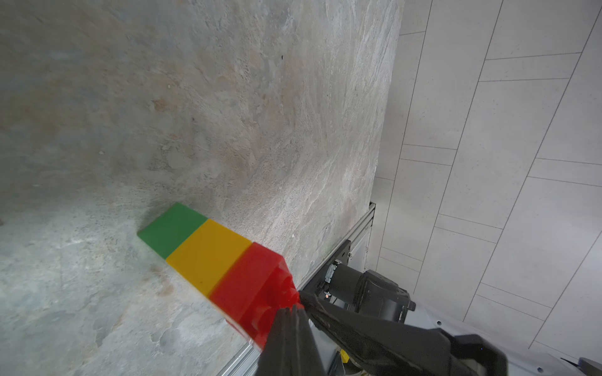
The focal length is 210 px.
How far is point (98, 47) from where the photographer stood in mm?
97

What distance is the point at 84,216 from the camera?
10.7 cm

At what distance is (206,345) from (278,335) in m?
0.174

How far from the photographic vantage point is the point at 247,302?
0.091m

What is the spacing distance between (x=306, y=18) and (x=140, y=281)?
252mm

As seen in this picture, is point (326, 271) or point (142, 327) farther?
point (326, 271)

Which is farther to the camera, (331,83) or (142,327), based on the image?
(331,83)

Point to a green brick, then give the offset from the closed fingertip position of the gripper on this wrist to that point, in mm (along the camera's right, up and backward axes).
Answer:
(172, 228), offset (-73, 33, -33)

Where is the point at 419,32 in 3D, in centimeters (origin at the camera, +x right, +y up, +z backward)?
(30.3, 36.7, -49.8)

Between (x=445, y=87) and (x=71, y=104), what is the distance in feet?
2.143

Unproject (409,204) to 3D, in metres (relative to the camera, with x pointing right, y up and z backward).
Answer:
(0.350, -0.018, -0.622)

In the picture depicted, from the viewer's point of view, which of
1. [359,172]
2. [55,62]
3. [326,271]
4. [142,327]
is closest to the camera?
[55,62]

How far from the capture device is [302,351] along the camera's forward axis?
0.218ft

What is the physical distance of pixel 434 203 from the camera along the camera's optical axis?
58.7cm

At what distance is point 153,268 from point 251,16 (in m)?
0.184

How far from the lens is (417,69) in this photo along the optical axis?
0.519 meters

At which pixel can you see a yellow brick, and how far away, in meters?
[209,257], 0.110 meters

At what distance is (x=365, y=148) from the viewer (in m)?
0.437

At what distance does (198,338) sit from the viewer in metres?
0.193
